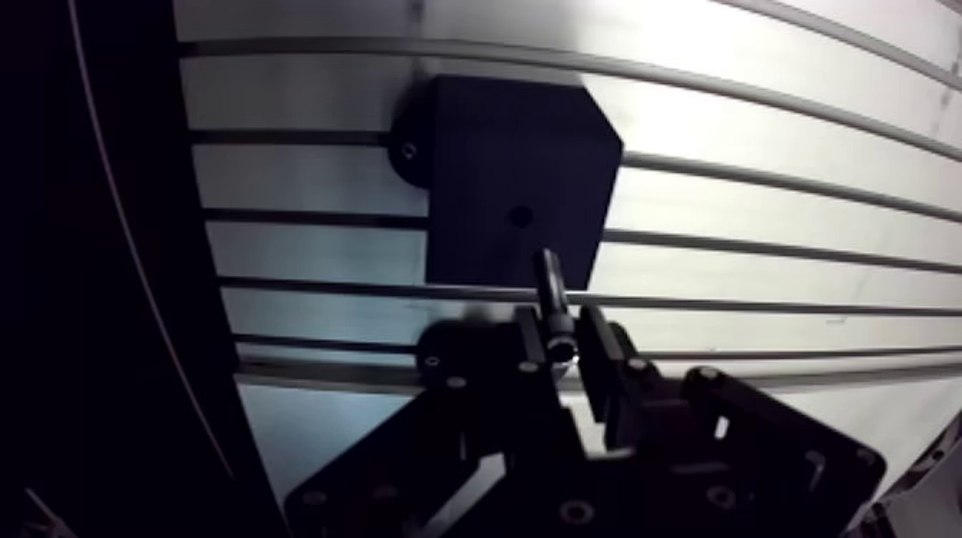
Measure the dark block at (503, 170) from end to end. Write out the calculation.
True span ≈ 9.5 cm
Endpoints: (498, 285), (508, 81)
Span in the image = √((508 − 498)² + (285 − 81)²) = 204 px
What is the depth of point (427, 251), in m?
0.23
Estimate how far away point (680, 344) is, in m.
0.37
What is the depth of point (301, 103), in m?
0.26
